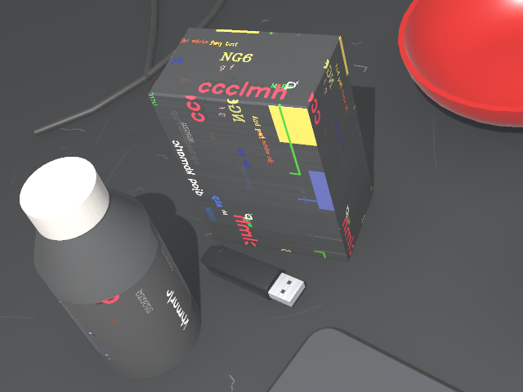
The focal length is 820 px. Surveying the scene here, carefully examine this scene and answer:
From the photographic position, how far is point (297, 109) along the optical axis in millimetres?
305

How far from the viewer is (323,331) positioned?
34.5 centimetres

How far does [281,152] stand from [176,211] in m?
0.11

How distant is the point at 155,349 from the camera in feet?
1.14

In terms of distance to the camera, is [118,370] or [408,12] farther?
[408,12]

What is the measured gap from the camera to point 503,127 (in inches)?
15.97

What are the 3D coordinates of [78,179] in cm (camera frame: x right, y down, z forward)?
(-6.8, -0.6, 30.1)

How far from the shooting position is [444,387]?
1.038 feet

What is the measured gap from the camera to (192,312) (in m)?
0.36

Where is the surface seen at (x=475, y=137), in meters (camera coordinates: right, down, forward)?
(0.106, -0.029, 0.406)

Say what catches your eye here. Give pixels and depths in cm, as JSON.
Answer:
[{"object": "USB stick", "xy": [252, 274], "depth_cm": 37.1}, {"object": "bottle", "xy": [109, 269], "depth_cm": 30.7}]

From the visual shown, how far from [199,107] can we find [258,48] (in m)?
0.04

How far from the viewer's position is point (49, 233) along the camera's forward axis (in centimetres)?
29.9

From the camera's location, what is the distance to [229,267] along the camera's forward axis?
37.7 cm

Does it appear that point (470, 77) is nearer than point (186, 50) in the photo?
No

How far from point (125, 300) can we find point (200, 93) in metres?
0.09

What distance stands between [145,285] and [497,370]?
14.4 centimetres
